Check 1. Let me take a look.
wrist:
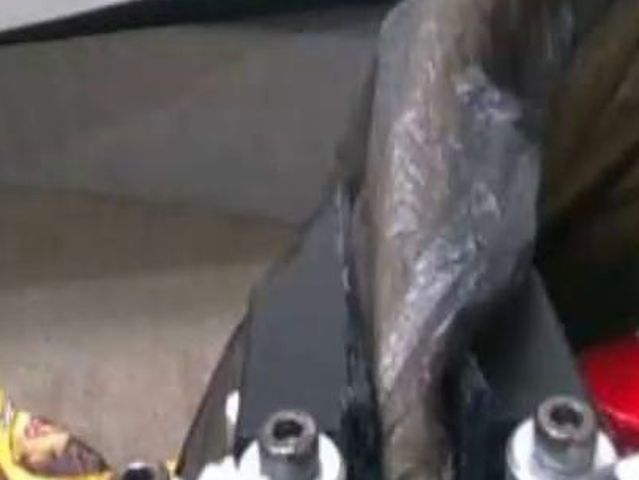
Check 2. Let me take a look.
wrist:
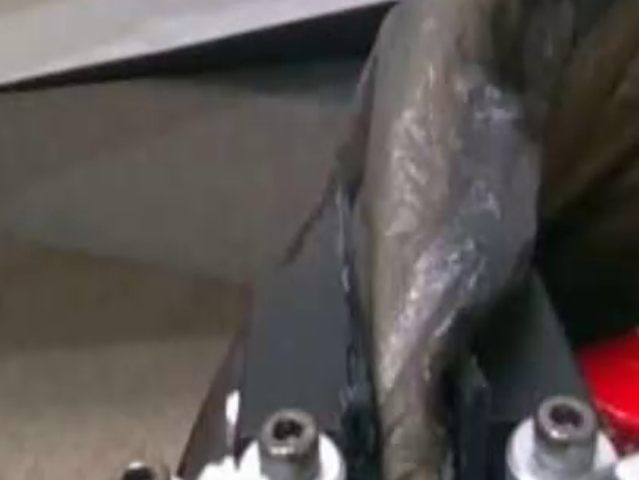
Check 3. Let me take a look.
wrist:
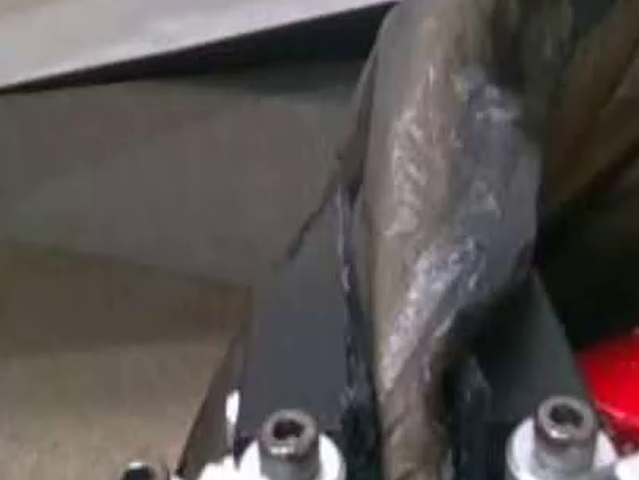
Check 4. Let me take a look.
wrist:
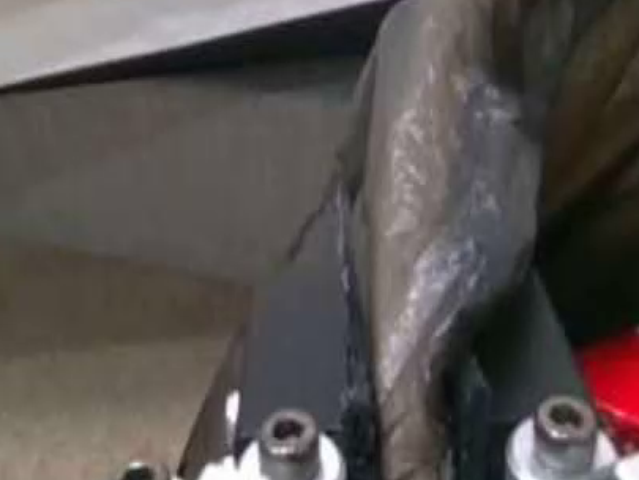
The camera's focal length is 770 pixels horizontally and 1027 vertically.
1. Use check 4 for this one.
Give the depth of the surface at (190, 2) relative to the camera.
About 413 mm.
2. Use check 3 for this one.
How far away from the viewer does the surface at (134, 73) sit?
About 556 mm.
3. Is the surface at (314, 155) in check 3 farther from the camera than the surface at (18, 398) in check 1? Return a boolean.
False
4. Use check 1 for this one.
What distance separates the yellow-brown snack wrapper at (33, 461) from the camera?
About 620 mm.
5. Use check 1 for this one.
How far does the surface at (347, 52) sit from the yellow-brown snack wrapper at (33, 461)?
About 360 mm.
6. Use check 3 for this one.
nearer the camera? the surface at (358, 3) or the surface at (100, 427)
The surface at (358, 3).
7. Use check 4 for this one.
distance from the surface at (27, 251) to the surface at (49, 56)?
About 335 mm.
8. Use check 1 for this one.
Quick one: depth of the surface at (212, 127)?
About 736 mm.
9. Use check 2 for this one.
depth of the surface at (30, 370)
About 673 mm.
